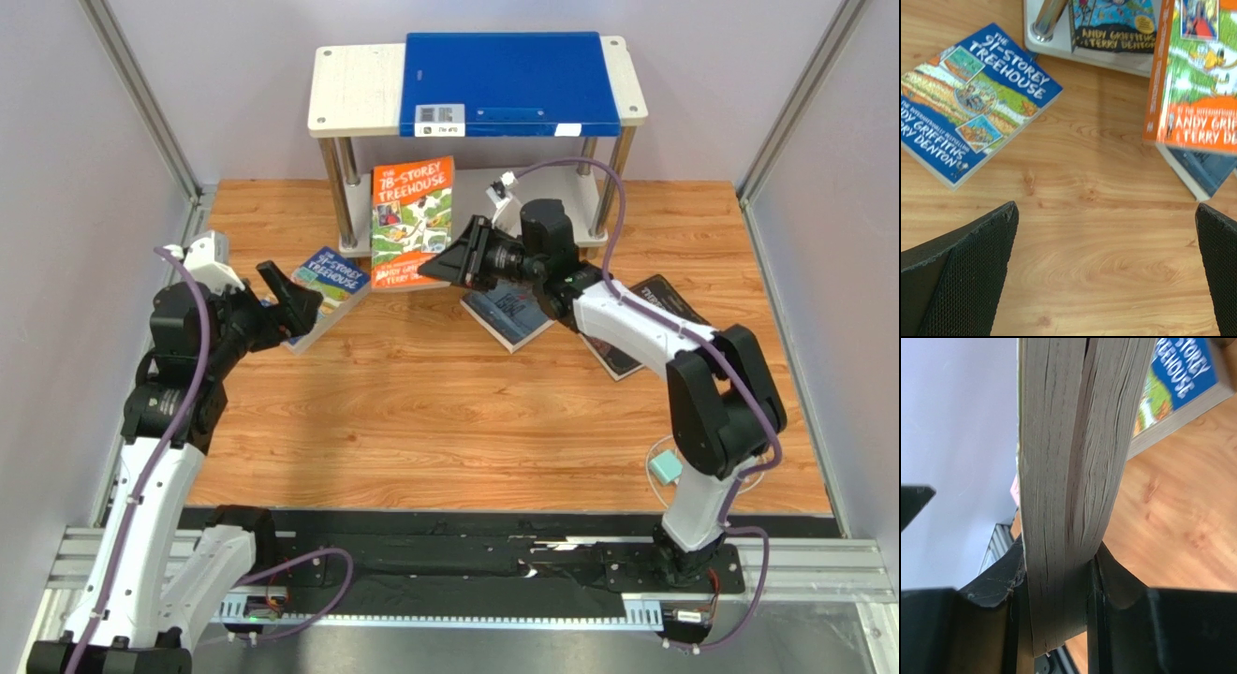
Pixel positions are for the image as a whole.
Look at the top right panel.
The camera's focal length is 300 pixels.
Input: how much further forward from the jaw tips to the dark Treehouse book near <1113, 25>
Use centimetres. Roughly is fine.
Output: 31 cm
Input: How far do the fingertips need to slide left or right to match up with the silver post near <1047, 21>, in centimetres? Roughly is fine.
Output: Left: 8 cm
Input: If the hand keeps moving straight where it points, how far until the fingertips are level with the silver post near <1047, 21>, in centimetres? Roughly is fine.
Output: 29 cm
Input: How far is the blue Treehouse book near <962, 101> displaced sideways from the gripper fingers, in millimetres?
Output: Left: 175 mm
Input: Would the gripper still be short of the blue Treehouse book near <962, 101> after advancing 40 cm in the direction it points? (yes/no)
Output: No
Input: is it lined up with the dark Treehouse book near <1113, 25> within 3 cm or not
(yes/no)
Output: No
